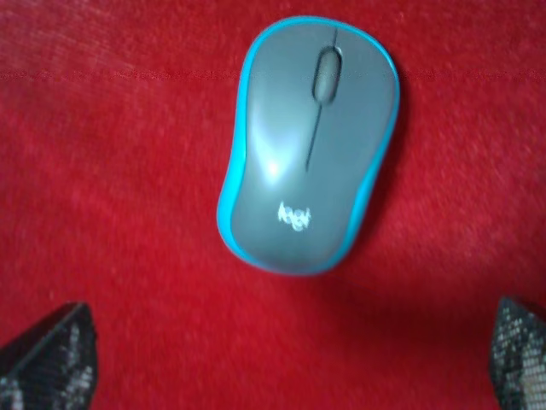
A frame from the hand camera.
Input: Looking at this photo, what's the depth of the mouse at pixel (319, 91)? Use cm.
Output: The depth is 17.9 cm.
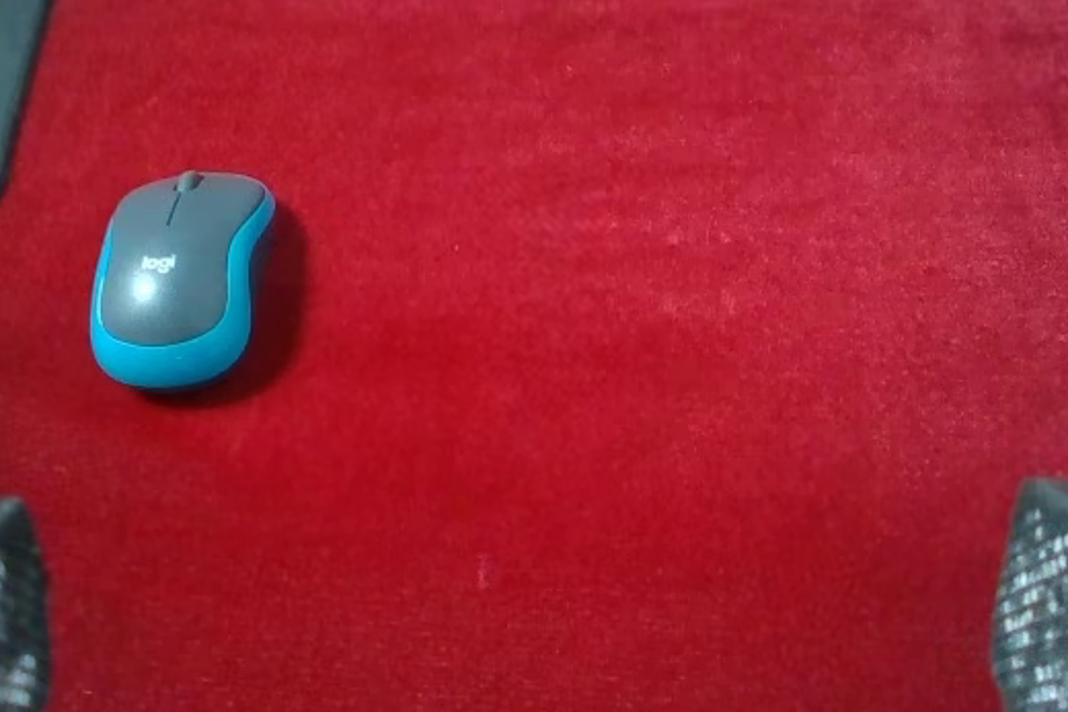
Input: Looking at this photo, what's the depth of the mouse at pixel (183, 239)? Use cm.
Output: The depth is 42.5 cm.
